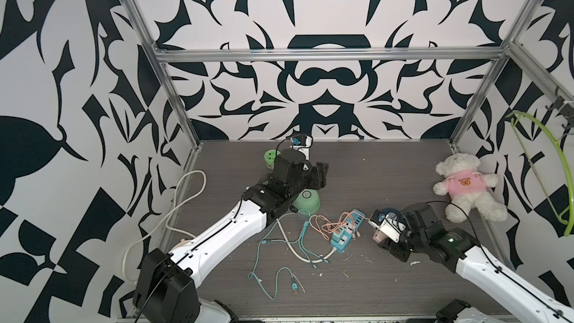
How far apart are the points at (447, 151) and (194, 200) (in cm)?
107.9
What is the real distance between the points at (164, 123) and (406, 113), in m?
0.96
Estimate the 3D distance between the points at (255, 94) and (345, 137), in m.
0.45
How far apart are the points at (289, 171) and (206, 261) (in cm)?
23.2
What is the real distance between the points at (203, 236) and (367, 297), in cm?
56.2
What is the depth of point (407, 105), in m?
1.13
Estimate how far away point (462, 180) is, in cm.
99.2
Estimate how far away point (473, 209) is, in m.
0.96
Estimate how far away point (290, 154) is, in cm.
60.6
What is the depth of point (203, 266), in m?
0.44
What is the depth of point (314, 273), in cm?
86.1
